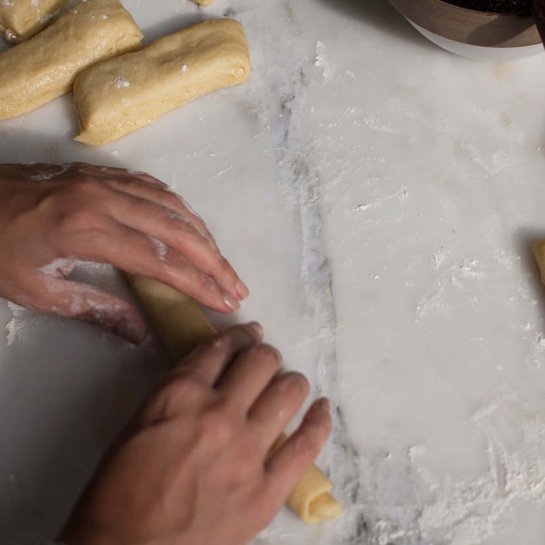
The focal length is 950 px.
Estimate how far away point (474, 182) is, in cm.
63.1
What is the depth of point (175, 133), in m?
0.649
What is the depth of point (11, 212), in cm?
54.2
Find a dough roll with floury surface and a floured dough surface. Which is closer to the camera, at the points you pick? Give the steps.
Dough roll with floury surface: pixel (196, 331), depth ~ 54.9 cm
Floured dough surface: pixel (158, 78), depth ~ 63.0 cm
Depths: 54.9 < 63.0
Closer: dough roll with floury surface
